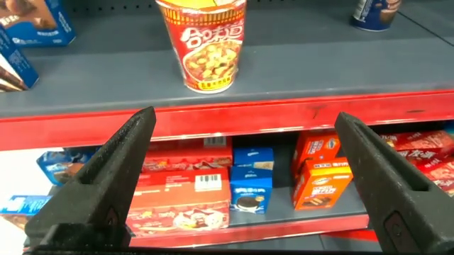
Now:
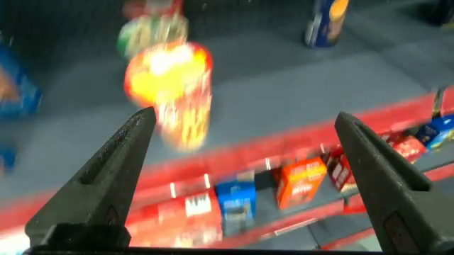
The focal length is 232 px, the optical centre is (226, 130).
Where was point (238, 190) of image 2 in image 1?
[254, 177]
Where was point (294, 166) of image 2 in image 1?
[318, 162]
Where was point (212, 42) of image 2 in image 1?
[252, 12]
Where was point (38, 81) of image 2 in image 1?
[74, 24]
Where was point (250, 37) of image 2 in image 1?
[293, 12]
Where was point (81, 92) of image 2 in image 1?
[113, 36]
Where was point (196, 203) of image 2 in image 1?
[206, 182]
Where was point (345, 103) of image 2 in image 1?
[394, 80]
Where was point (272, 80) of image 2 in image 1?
[311, 49]
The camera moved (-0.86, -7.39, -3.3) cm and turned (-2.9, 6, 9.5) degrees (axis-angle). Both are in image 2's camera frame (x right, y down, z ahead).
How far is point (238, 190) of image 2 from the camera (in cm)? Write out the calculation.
In image 1: (254, 177)
Lens distortion: small
Corrected for the turn = (254, 177) rotated by (2.9, -6, -9.5) degrees = (236, 161)
Disparity in y = 161 - 190 = -29 px
Pixels from centre = 161 - 130 = 31 px
Depth = (focal length × move down - pixels from centre × move ahead) / disparity = (232 × (-7.39) - 31 × (-3.3)) / (-29) = (-1714.48 - (-102.3)) / (-29) = -1612.18 / (-29) = 55.6 cm
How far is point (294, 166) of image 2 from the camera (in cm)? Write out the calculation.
In image 1: (318, 162)
Lens distortion: small
Corrected for the turn = (318, 162) rotated by (2.9, -6, -9.5) degrees = (294, 136)
Disparity in y = 136 - 166 = -30 px
Pixels from centre = 136 - 130 = 6 px
Depth = (focal length × move down - pixels from centre × move ahead) / disparity = (232 × (-7.39) - 6 × (-3.3)) / (-30) = (-1714.48 - (-19.8)) / (-30) = -1694.68 / (-30) = 56.5 cm
